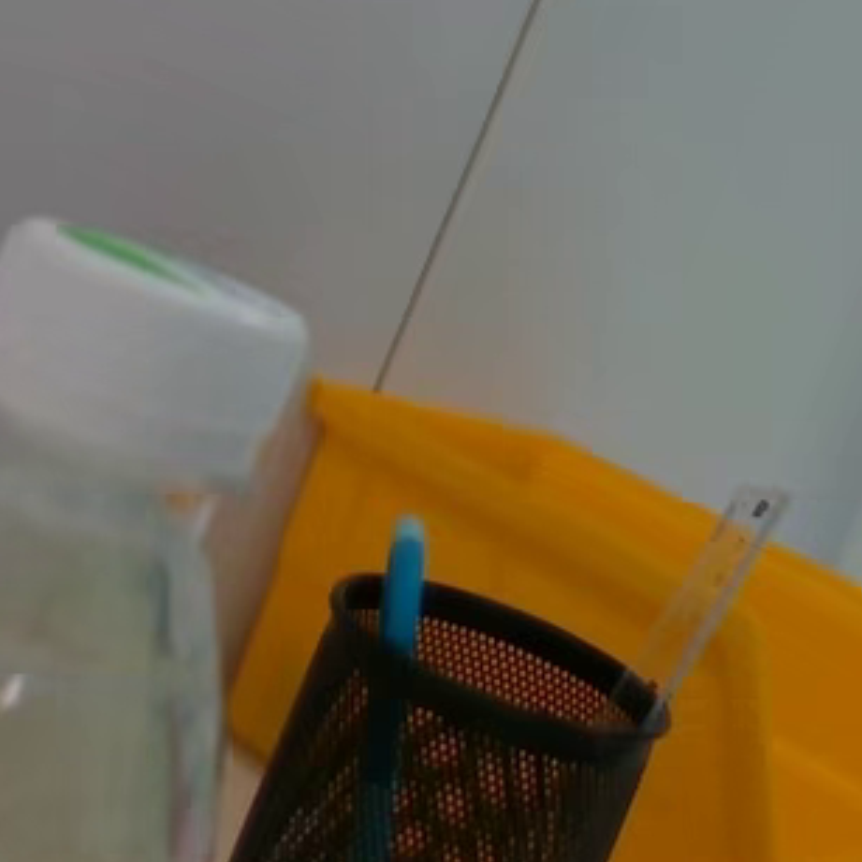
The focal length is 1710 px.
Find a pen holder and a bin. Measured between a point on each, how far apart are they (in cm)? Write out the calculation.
Pen holder: pixel (461, 796), depth ~ 34.8 cm
Bin: pixel (835, 784), depth ~ 56.6 cm
Difference across the image ~ 11.5 cm
Depth difference = 56.6 - 34.8 = 21.8 cm
Total distance = sqrt(difference across the image**2 + depth difference**2) = sqrt(11.5**2 + 21.8**2) = 24.6 cm
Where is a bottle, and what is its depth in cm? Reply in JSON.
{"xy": [23, 672], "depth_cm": 16.3}
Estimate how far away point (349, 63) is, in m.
0.522
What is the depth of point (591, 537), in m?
0.487
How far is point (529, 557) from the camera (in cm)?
49.9
